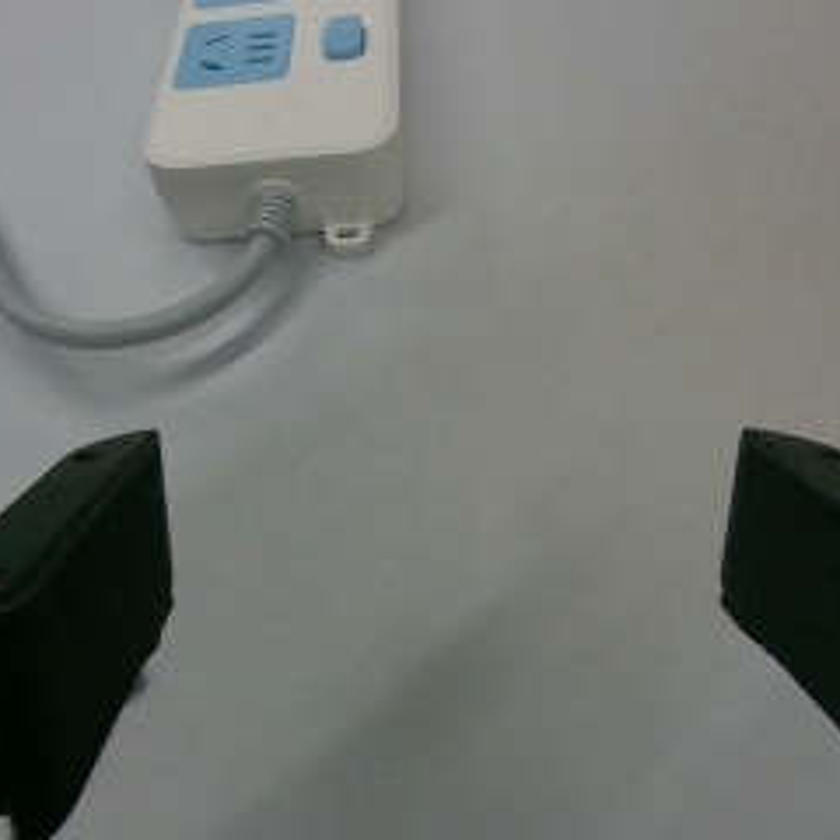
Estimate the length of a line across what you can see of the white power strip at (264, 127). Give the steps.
True span ≈ 6.9 cm
Edges: (152, 127), (400, 127)
Apparent span = 400 − 152 = 248 px
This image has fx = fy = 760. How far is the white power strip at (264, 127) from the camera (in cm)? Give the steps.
Depth = focal length × true span ÷ apparent span = 760 × 6.9 ÷ 248 = 21.1 cm
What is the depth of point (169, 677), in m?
0.159
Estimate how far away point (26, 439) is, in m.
0.196
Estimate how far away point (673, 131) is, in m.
0.233
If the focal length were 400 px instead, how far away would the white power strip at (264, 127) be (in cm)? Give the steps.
Depth = focal length × true span ÷ apparent span = 400 × 6.9 ÷ 248 = 11.1 cm
